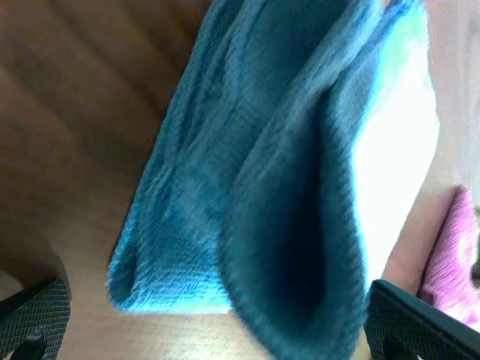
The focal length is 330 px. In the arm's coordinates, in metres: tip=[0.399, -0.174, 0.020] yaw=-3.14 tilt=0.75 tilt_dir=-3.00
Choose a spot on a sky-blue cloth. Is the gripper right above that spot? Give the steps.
Sky-blue cloth: pixel (242, 236)
Where the gripper would land: (209, 295)
Offset right in the picture ~ 0.000 m
Offset up in the picture ~ 0.025 m
Picture right, in the arm's axes = (cos(yaw), sin(yaw)) = (cos(-3.14), sin(-3.14)) = (-1.000, -0.002)
Picture up, in the arm's axes = (-sin(yaw), cos(yaw)) = (0.002, -1.000)
Move = offset right * picture right + offset up * picture up = 0.000 * (-1.000, -0.002) + 0.025 * (0.002, -1.000) = (0.000, -0.025) m
New position = tip + move = (0.399, -0.174) + (0.000, -0.025) = (0.399, -0.199) m
Length of the move = sqrt(0.000**2 + (-0.025)**2) = 0.025 m
Lined up (within 0.02 m)? 0.025 >= 0.02, so no
